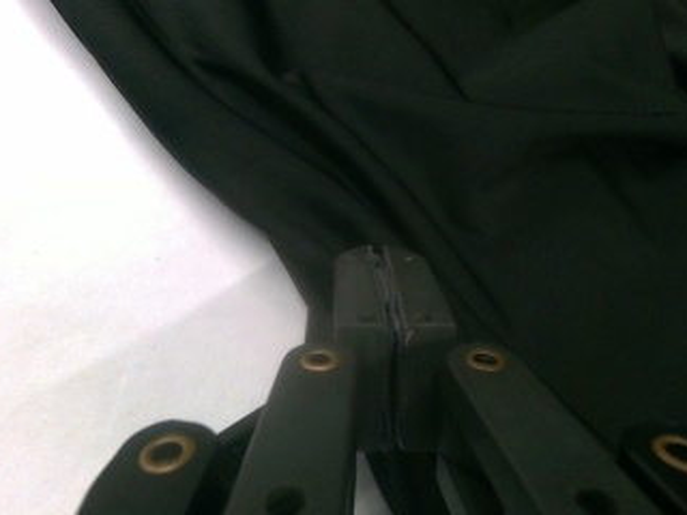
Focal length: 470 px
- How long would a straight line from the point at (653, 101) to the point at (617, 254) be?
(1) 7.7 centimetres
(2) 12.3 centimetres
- 1
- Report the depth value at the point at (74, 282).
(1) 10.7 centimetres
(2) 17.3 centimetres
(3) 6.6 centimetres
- 1
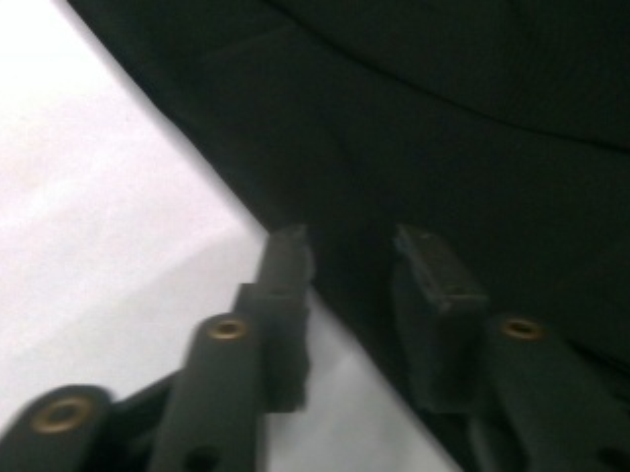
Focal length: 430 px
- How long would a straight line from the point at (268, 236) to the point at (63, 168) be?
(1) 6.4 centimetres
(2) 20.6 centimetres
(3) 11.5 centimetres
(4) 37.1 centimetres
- 1
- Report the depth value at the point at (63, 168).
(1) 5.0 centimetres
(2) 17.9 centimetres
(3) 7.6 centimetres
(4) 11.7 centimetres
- 4
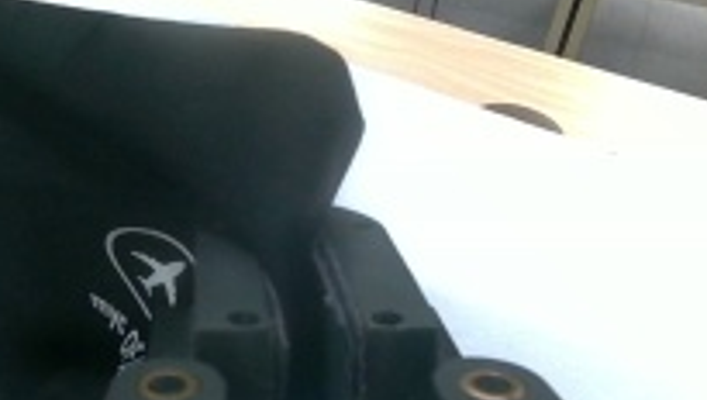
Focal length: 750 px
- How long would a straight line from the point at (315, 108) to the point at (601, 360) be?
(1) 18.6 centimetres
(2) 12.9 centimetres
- 1
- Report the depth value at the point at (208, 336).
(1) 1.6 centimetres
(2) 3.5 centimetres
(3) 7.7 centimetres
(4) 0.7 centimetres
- 3
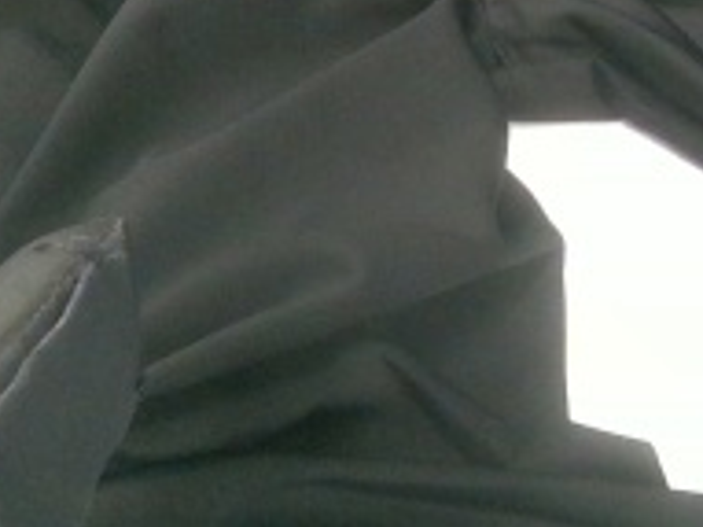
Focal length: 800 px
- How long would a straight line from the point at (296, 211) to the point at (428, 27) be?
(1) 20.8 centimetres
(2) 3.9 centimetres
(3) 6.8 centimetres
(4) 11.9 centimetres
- 3
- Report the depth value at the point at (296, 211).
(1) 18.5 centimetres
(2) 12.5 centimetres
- 1
